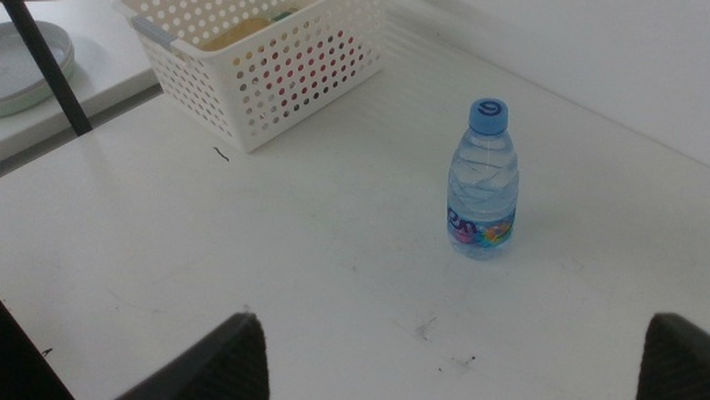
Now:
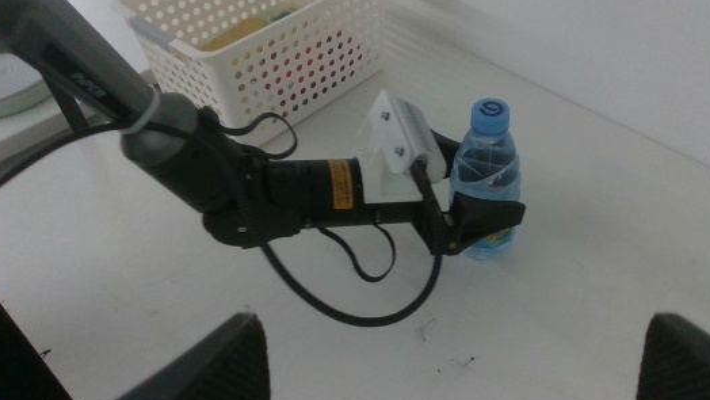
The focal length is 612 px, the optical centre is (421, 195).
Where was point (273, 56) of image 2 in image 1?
[274, 56]
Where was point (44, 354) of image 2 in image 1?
[45, 353]
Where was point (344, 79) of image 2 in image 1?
[345, 79]
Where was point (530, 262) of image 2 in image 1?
[531, 262]
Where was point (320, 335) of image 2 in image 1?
[321, 335]
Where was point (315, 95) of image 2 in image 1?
[316, 95]
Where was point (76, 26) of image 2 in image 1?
moved
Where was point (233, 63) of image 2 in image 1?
[235, 62]
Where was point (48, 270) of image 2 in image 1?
[49, 269]
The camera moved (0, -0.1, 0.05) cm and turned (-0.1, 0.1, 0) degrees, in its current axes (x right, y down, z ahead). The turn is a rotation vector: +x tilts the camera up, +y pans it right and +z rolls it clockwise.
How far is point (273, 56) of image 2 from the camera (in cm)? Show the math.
Same point in image 1: (274, 56)
Lens distortion: small
Without the rotation = (274, 56) rotated by (0.1, -0.1, 0) degrees = (273, 55)
Shift in y = 55 - 56 = -1 px, too small to triangulate
Depth: about 63.7 cm
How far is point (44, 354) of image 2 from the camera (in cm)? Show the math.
Same point in image 1: (45, 353)
Lens distortion: small
Without the rotation = (45, 353) rotated by (0.1, -0.1, 0) degrees = (44, 352)
Shift in y = 352 - 354 = -2 px, too small to triangulate
Depth: about 52.9 cm
